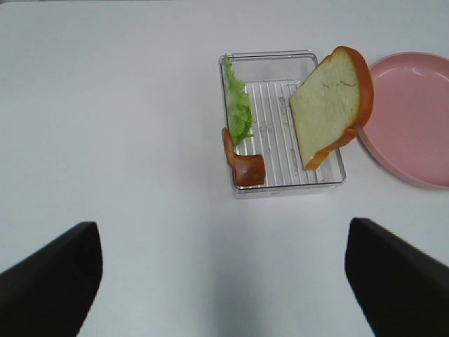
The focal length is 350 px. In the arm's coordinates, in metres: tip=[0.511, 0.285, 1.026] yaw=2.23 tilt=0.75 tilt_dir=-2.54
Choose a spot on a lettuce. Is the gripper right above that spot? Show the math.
Lettuce: pixel (238, 108)
Going straight down, the gripper lands at: (200, 279)
Offset right in the image ~ 0.036 m
Offset up in the image ~ 0.184 m
Image right, in the arm's axes = (cos(yaw), sin(yaw)) = (cos(2.23), sin(2.23)) = (-0.612, 0.790)
Image up, in the arm's axes = (-sin(yaw), cos(yaw)) = (-0.790, -0.612)
Move = offset right * image right + offset up * image up = 0.036 * (-0.612, 0.790) + 0.184 * (-0.790, -0.612) = (-0.167, -0.084) m
New position = tip + move = (0.511, 0.285) + (-0.167, -0.084) = (0.344, 0.201) m
Distance to move = sqrt((-0.167)**2 + (-0.084)**2) = 0.187 m
Lined up (within 0.02 m)? 0.187 >= 0.02, so no
